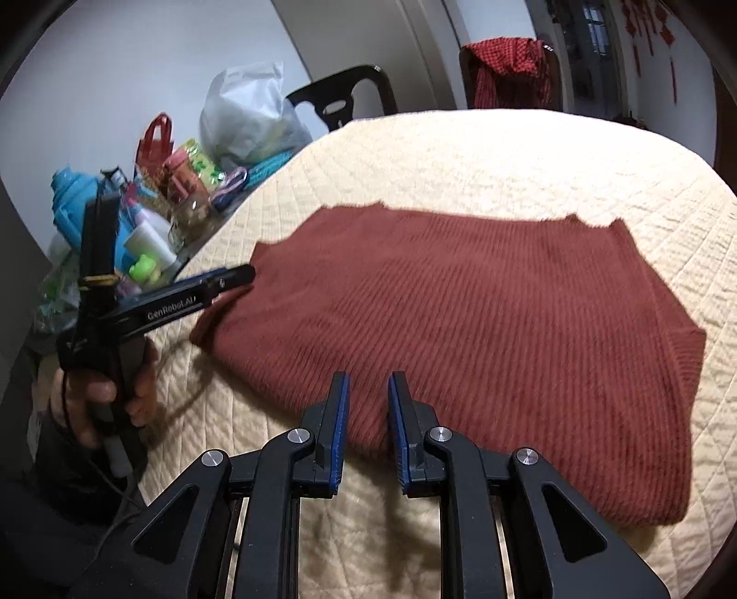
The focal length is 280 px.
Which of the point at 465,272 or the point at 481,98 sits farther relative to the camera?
the point at 481,98

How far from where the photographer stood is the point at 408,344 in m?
0.142

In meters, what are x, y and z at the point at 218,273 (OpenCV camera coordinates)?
(-0.114, -0.027, 0.199)

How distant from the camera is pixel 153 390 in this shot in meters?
0.168

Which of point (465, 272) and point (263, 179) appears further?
point (263, 179)

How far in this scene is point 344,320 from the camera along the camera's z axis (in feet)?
0.545

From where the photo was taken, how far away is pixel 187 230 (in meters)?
0.475

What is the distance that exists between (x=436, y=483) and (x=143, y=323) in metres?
0.171

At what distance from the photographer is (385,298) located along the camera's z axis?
0.168m

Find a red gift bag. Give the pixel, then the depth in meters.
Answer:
[157,143], 0.548 meters

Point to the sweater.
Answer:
(461, 304)

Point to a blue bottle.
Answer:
(69,198)

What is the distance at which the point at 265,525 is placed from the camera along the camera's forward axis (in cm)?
4.4

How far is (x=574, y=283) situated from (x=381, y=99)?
803 mm

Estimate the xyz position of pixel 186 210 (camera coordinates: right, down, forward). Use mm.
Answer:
(-361, -199, 465)

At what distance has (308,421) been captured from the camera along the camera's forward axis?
8.8 cm

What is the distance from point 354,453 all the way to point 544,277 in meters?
0.146

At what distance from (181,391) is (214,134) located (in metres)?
0.827

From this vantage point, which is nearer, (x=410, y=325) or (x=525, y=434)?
(x=525, y=434)

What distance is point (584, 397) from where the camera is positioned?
9.0 centimetres
